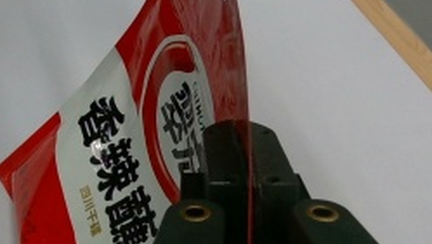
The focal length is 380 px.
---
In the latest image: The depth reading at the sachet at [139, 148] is 178 millimeters.
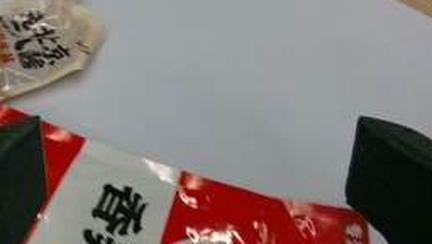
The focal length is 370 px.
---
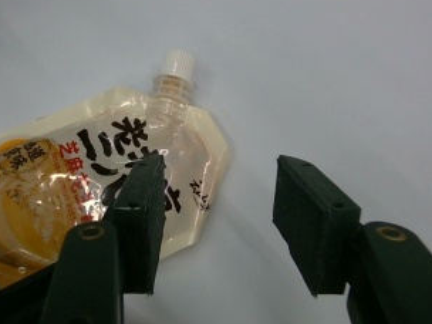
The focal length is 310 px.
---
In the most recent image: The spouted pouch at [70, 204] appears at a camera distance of 131 millimeters.
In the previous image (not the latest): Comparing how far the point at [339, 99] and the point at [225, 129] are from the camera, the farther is the point at [339, 99].
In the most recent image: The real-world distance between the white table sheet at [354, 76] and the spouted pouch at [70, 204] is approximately 171 millimeters.
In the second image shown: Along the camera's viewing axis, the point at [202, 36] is 291 millimeters out.
